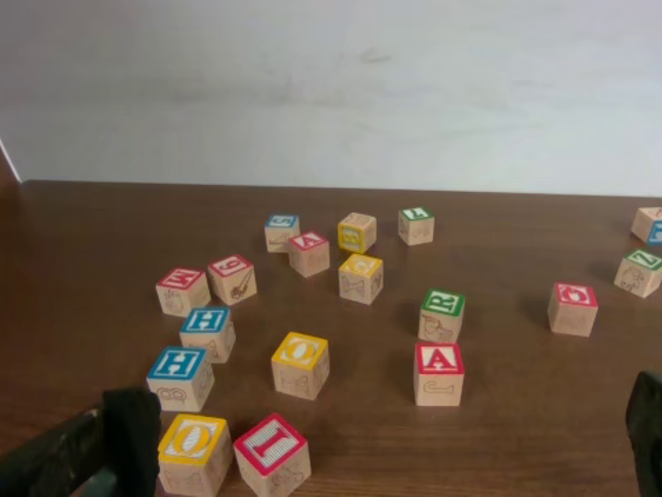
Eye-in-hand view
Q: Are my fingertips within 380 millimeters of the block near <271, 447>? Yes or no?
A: yes
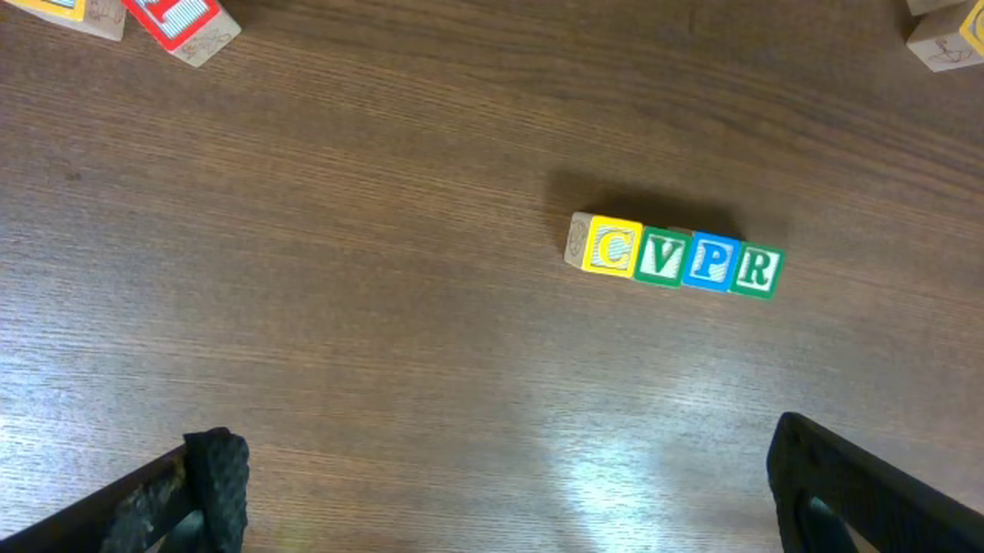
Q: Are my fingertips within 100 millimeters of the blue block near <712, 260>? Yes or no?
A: no
